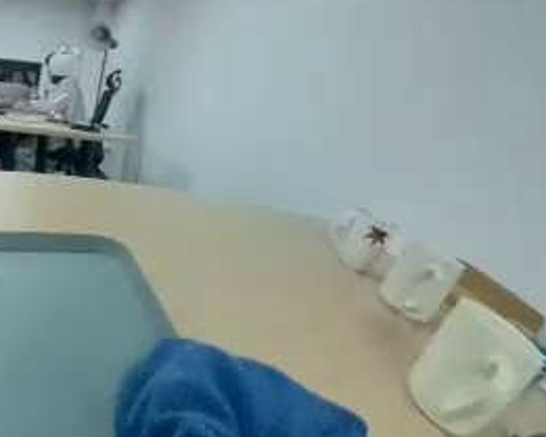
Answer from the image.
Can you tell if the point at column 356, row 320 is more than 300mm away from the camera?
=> Yes
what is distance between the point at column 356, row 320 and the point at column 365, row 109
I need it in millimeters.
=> 884mm
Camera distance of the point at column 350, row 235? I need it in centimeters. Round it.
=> 56cm
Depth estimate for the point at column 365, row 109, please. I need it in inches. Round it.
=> 42in
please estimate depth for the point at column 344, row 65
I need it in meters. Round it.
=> 1.17m
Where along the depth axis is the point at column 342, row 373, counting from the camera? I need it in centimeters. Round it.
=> 24cm
